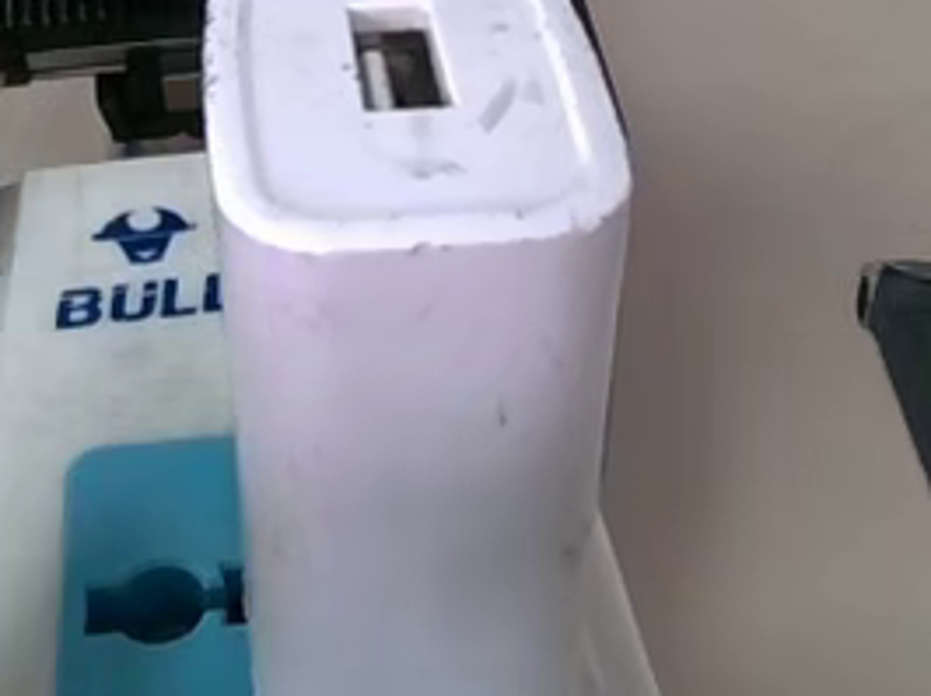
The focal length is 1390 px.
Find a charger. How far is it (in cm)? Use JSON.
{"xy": [407, 341], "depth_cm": 8.2}
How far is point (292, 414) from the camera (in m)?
0.086
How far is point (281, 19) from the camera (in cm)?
10.0
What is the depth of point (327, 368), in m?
0.083
